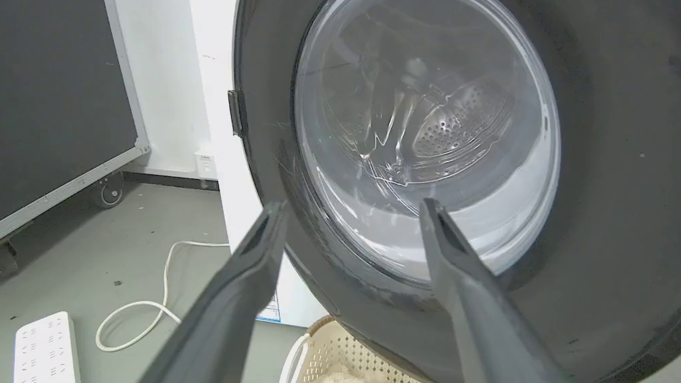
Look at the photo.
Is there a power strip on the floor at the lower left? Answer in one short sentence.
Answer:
Yes, there is a power strip on the floor at the lower left.
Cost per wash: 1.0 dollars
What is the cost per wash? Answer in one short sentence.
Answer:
The cost per wash is 1.0 dollars.
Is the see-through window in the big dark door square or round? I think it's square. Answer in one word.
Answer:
Round
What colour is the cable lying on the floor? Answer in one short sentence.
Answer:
The cable is white.
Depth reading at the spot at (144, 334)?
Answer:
Approximately 0.700 m.
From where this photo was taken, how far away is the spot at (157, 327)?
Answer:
Approximately 0.714 m.
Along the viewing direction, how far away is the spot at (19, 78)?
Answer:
Approximately 0.788 m.
